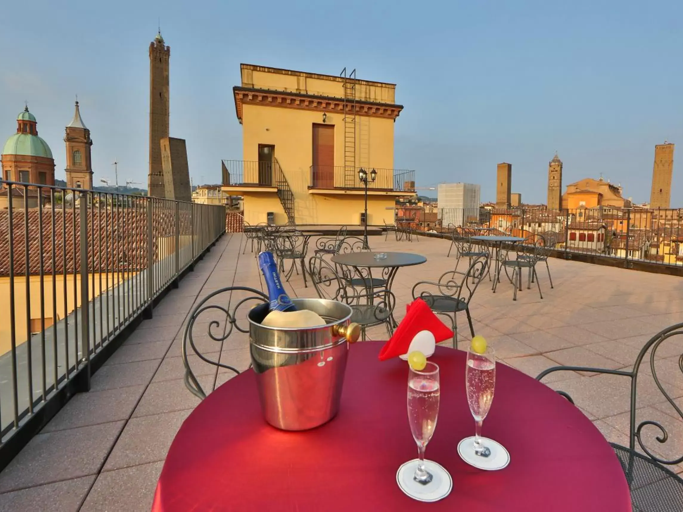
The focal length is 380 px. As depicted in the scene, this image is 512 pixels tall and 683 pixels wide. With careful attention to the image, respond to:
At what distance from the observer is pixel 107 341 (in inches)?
112

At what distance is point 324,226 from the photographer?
1739cm

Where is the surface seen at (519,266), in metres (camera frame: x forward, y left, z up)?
(4.62, -2.23, -0.13)

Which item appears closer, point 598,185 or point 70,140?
point 598,185

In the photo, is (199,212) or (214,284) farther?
(199,212)

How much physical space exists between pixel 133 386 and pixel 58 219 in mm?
1070

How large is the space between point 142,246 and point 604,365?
4186 mm

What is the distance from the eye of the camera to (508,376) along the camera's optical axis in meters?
1.02

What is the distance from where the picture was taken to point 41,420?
1.96 metres

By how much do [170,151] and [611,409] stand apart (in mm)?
11951

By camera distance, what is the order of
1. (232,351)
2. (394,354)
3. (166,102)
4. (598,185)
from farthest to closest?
(598,185) → (166,102) → (232,351) → (394,354)

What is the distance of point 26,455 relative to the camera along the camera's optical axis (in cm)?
177

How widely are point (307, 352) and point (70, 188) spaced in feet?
6.97

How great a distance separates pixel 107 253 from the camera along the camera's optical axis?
3.18 m

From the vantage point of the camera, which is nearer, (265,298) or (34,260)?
(265,298)

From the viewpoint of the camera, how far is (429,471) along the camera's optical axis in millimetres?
644

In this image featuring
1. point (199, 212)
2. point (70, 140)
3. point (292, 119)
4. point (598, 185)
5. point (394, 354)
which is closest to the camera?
point (394, 354)

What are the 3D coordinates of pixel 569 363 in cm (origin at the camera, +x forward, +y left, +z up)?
(256, -160, -76)

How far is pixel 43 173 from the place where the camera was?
57.0 metres

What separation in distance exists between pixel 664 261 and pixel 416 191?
12242mm

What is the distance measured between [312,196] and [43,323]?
52.9ft

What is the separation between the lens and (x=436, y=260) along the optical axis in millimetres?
7823

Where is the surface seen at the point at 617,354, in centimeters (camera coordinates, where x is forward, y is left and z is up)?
(271, -207, -74)
